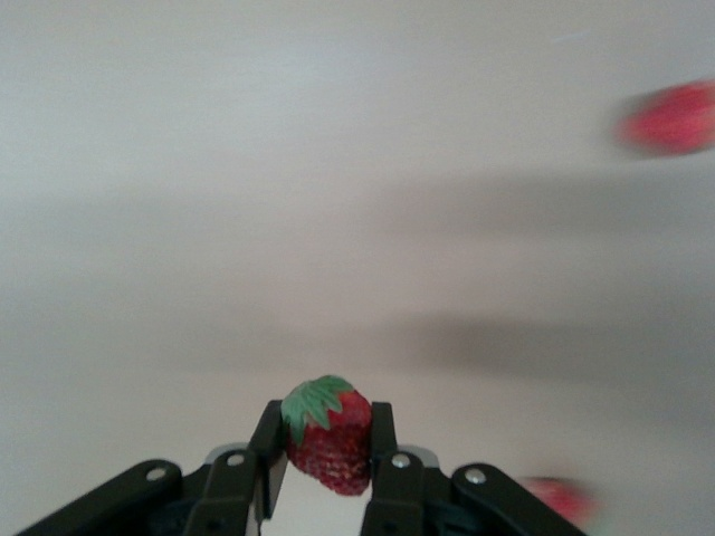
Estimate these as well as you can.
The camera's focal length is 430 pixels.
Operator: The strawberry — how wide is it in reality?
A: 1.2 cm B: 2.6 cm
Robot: B: 2.6 cm
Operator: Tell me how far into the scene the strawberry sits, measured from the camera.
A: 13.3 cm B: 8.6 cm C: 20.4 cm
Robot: A: 13.3 cm
